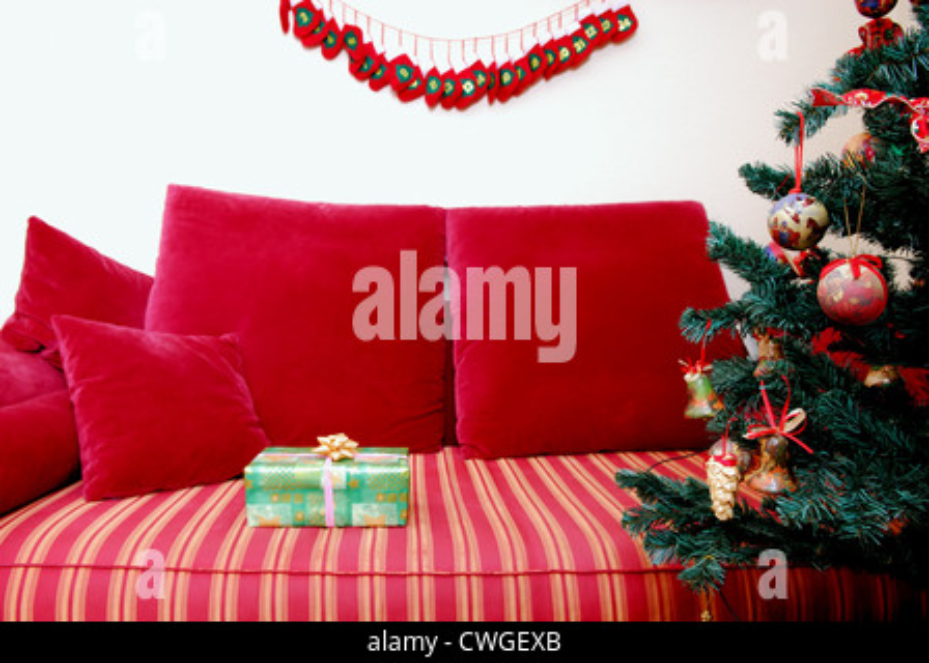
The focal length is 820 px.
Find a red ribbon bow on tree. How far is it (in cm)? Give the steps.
Location: (780, 425)
Edge pixels: (766, 413), (811, 450)
Size in the image = √((811 - 766)² + (450 - 413)²) = 58 px
True size ≈ 7.0 cm
Distance from the camera = focal length × true size / size in the image = 820 × 7.0 / 58 = 99.0 cm
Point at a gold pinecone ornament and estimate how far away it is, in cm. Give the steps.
Location: (726, 475)
Edge pixels: (720, 519), (728, 440)
Size in the image = √((728 - 720)² + (519 - 440)²) = 79 px
True size ≈ 8.8 cm
Distance from the camera = focal length × true size / size in the image = 820 × 8.8 / 79 = 91.3 cm
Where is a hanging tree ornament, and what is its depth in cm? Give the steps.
Location: (853, 282)
Edge pixels: (851, 324), (865, 183)
Size in the image = √((865 - 851)² + (324 - 183)²) = 142 px
True size ≈ 15.3 cm
Distance from the camera = focal length × true size / size in the image = 820 × 15.3 / 142 = 88.4 cm
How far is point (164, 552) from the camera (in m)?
0.959
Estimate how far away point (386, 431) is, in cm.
135.7
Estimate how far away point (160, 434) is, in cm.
113.9
